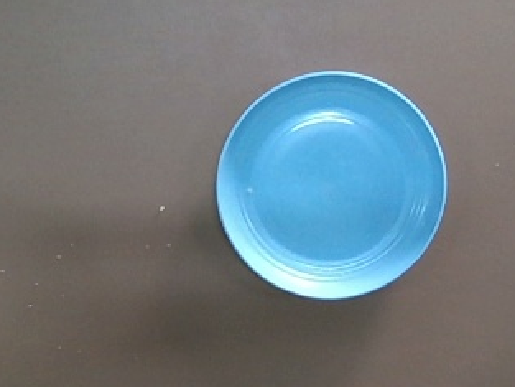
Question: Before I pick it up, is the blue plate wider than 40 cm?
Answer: no

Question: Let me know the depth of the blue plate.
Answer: 56.7 cm

